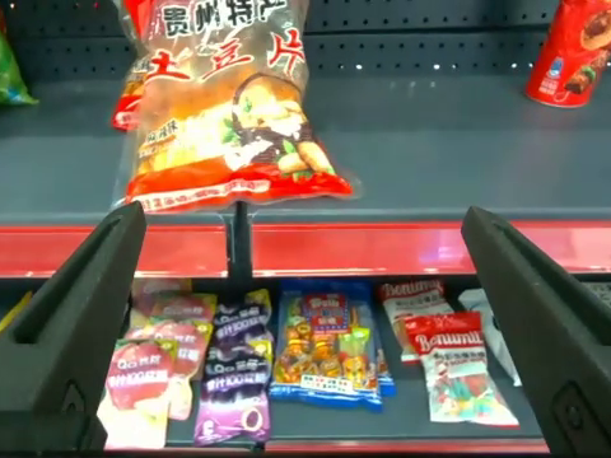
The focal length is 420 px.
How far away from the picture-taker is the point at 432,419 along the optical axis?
24.55 inches

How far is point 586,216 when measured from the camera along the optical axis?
33.6 cm

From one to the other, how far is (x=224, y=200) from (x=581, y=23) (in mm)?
411

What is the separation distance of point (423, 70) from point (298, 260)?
1.235 feet

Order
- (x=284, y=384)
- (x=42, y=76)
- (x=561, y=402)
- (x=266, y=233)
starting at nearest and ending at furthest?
(x=561, y=402) < (x=266, y=233) < (x=42, y=76) < (x=284, y=384)

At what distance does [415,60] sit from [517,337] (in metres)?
0.529

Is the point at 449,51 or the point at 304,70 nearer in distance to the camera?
the point at 304,70

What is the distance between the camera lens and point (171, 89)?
0.350 metres

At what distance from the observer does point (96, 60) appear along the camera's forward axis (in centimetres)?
53.4

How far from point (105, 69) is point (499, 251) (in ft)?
1.880

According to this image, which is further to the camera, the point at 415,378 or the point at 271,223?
the point at 415,378

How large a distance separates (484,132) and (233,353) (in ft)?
1.627

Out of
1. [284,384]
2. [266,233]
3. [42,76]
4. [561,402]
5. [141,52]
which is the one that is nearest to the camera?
[561,402]

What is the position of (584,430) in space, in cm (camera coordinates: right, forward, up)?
(5.1, 8.1, -3.7)

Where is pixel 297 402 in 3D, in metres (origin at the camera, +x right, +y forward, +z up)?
(-0.014, 0.639, -0.266)

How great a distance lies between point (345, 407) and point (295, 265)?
39.7 centimetres

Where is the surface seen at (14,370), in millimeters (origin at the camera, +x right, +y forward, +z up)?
(-48, 66, -24)

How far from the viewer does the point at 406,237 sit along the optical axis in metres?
0.323

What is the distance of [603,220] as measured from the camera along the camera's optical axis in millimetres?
335

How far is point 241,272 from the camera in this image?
331 mm

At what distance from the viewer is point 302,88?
1.195ft

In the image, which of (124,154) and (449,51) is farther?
(449,51)

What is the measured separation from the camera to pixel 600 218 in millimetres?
336
